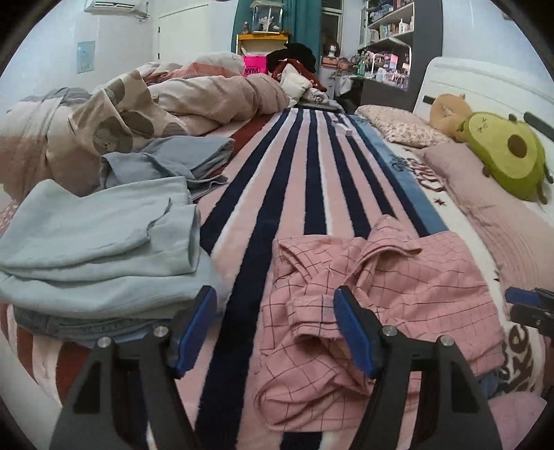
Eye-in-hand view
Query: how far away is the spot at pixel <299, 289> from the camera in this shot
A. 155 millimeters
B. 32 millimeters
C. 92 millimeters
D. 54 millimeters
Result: A. 155 millimeters
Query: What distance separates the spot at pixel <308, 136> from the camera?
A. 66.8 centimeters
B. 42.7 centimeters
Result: A. 66.8 centimeters
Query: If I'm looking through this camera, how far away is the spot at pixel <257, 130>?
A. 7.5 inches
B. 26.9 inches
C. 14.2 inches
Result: B. 26.9 inches
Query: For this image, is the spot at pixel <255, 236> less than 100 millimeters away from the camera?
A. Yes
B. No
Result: B. No
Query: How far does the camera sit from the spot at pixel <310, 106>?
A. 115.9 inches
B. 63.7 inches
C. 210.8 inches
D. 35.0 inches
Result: B. 63.7 inches
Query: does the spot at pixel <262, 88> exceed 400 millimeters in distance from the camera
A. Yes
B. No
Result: A. Yes
